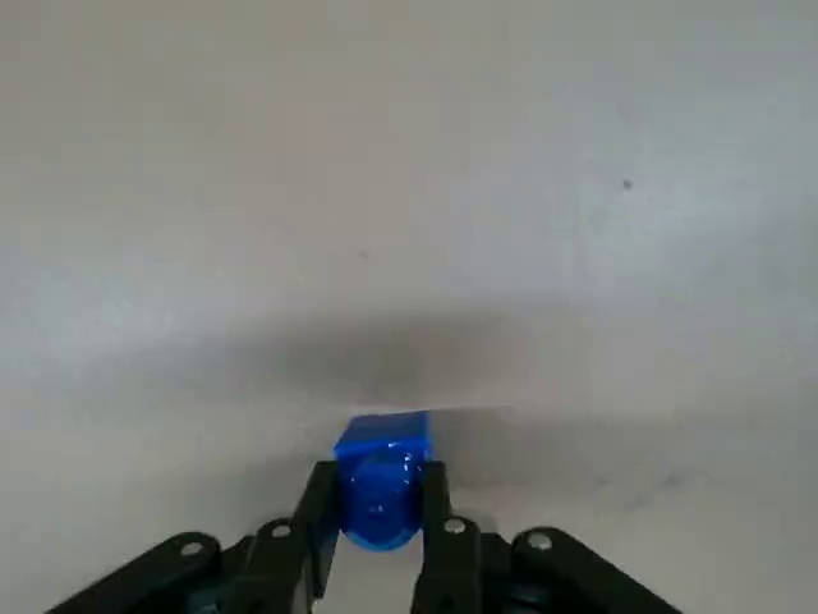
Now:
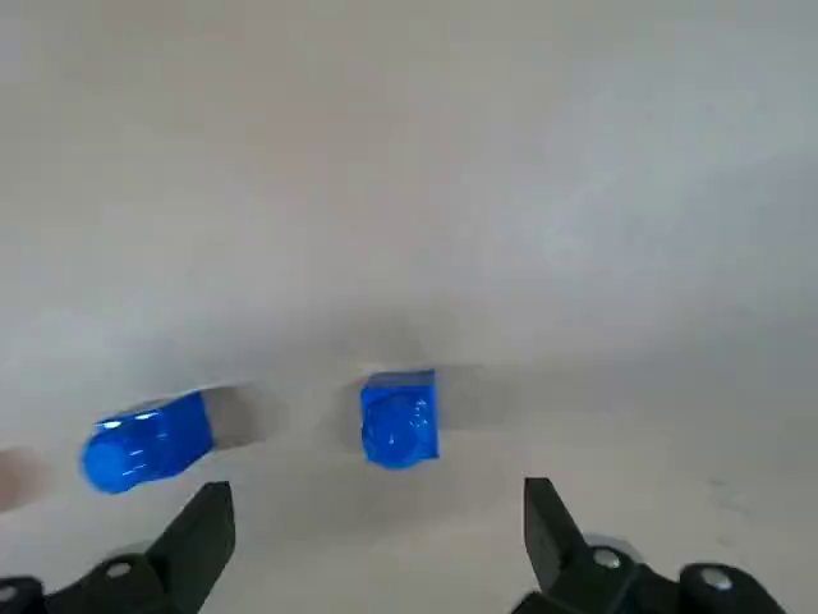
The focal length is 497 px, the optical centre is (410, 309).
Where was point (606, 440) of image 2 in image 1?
[243, 407]
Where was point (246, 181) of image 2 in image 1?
out of view
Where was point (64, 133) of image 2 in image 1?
out of view
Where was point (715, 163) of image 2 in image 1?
[385, 56]
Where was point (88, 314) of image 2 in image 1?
out of view
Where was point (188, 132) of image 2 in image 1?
out of view
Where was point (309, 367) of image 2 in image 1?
out of view
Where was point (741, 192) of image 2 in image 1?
[418, 96]
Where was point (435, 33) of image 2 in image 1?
out of view
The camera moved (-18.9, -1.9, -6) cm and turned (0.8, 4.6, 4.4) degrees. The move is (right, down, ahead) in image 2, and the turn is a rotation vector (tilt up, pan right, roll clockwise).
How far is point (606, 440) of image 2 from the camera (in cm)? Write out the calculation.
Match in image 1: (243, 407)
Lens distortion: small
Without the rotation = (243, 407) rotated by (-0.8, -4.6, -4.4) degrees = (205, 432)
Disparity in x = 205 − 606 = -401 px
Pixels from centre = 205 − 410 = -205 px
Depth = (focal length × move right − pixels from centre × move ahead) ÷ disparity = (497 × (-18.9) − (-205) × (-6)) ÷ (-401) = (-9393.3 − 1230) ÷ (-401) = -10623.3 ÷ (-401) = 26.5 cm
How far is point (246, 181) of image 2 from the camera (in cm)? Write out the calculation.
Match in image 1: out of view, so can't triangulate
Depth by eye ≈ 27.3 cm
